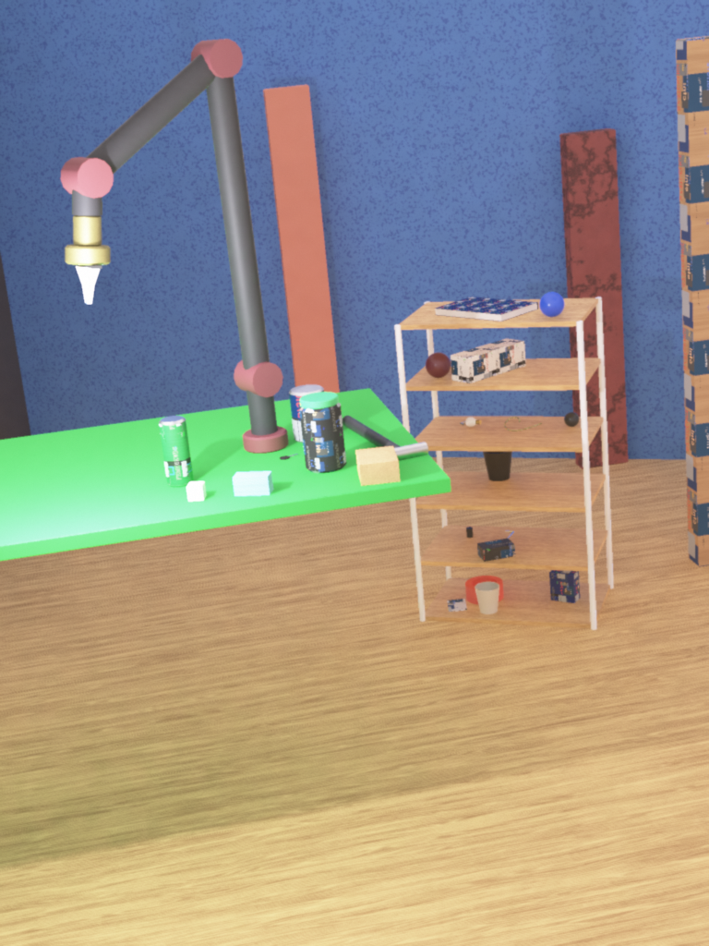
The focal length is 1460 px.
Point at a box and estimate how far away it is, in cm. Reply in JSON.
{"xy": [378, 466], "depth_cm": 275.8}
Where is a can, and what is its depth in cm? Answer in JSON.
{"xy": [176, 451], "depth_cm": 284.2}
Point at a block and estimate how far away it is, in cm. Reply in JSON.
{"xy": [196, 491], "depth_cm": 276.8}
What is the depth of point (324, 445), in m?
2.84
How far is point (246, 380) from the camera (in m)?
3.00
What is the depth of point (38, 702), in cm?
398.1
